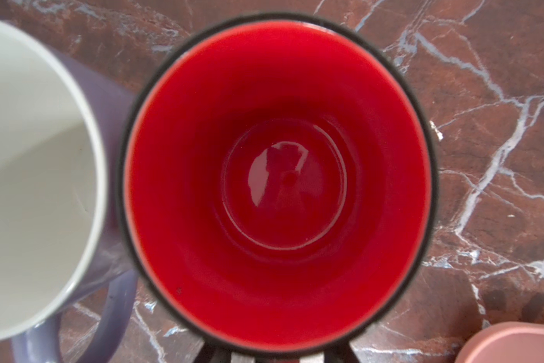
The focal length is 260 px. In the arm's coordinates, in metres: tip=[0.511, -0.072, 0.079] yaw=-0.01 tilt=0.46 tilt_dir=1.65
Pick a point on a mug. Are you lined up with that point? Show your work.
Mug: at (17, 119)
Where the gripper would land: (278, 341)
Error right in the picture ≈ -0.108 m
Error up in the picture ≈ 0.078 m
Picture right, in the arm's axes = (cos(yaw), sin(yaw)) = (cos(-0.01), sin(-0.01)) = (1.000, -0.010)
Picture up, in the arm's axes = (-sin(yaw), cos(yaw)) = (0.010, 1.000)
Move = error right × picture right + error up × picture up = -0.108 × (1.000, -0.010) + 0.078 × (0.010, 1.000) = (-0.107, 0.079) m
Target = tip + move = (0.511, -0.072) + (-0.107, 0.079) = (0.404, 0.007) m
Length of the move = √((-0.107)² + 0.079²) = 0.133 m
Lined up (within 0.02 m)? 0.133 ≥ 0.02, so no
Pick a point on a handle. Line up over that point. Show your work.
Handle: at (38, 356)
Where the gripper would land: (278, 341)
Error right in the picture ≈ -0.082 m
Error up in the picture ≈ -0.003 m
Picture right, in the arm's axes = (cos(yaw), sin(yaw)) = (cos(-0.01), sin(-0.01)) = (1.000, -0.010)
Picture up, in the arm's axes = (-sin(yaw), cos(yaw)) = (0.010, 1.000)
Move = error right × picture right + error up × picture up = -0.082 × (1.000, -0.010) + (-0.003) × (0.010, 1.000) = (-0.082, -0.002) m
Target = tip + move = (0.511, -0.072) + (-0.082, -0.002) = (0.429, -0.074) m
Length of the move = √((-0.082)² + (-0.002)²) = 0.082 m
Lined up already (within 0.02 m)? 0.082 ≥ 0.02, so no
